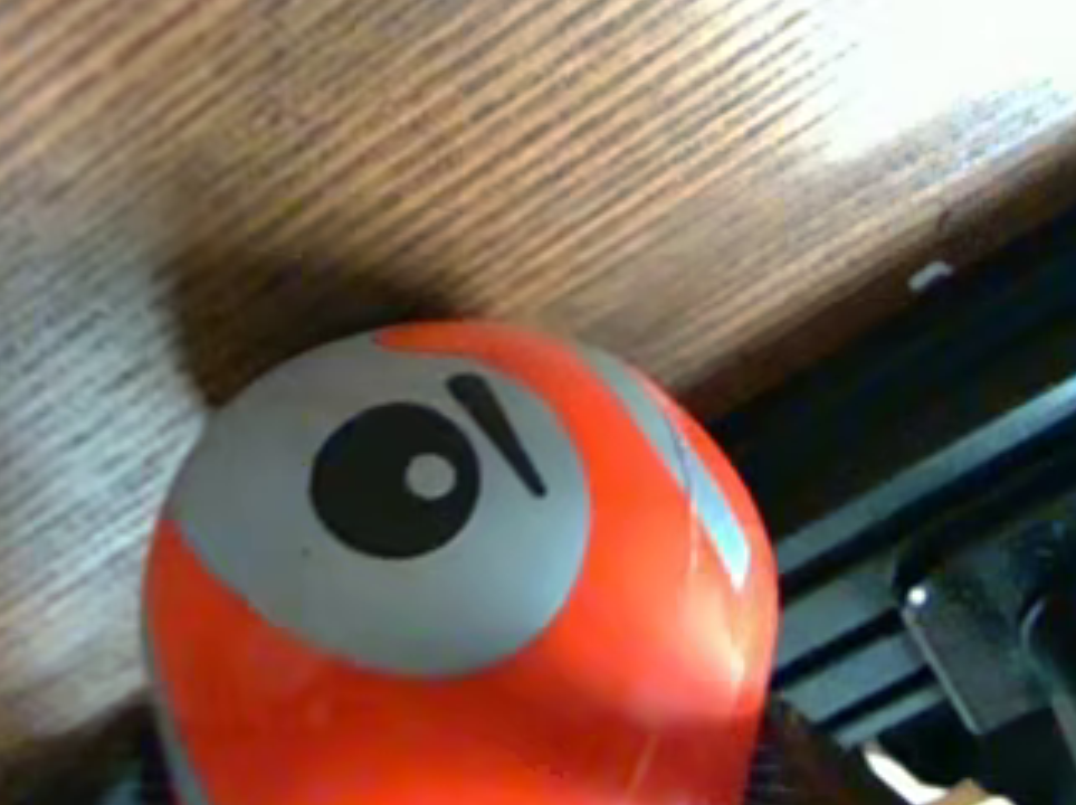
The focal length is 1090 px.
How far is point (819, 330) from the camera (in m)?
0.13
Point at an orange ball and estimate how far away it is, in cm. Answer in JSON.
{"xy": [457, 588], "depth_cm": 8.0}
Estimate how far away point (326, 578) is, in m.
0.08
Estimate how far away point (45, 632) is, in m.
0.13
